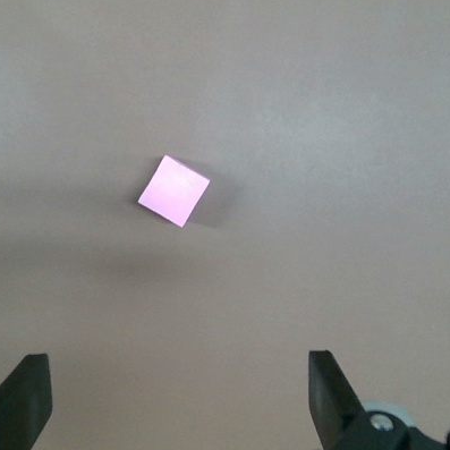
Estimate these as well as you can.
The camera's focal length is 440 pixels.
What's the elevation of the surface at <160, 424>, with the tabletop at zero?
0 mm.
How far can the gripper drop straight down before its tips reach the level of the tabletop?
396 mm.
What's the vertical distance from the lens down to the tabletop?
553 mm.
